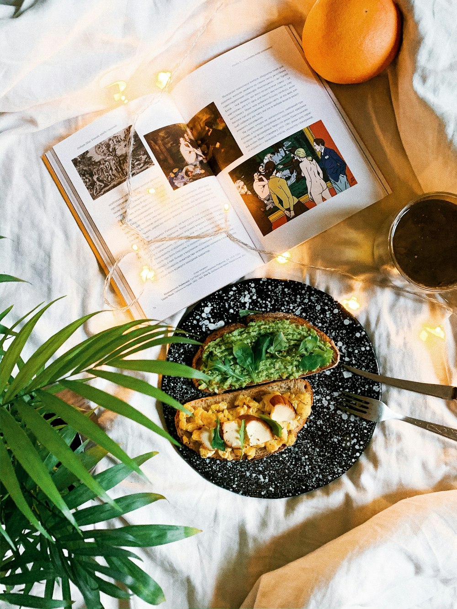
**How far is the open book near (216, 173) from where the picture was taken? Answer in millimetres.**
786 millimetres

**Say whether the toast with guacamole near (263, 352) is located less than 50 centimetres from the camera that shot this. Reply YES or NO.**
NO

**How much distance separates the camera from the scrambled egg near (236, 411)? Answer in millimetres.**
768 millimetres

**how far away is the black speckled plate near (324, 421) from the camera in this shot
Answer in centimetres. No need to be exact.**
78 centimetres

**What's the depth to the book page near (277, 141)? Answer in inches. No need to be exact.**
31 inches

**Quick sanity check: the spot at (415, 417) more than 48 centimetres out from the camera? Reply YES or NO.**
YES

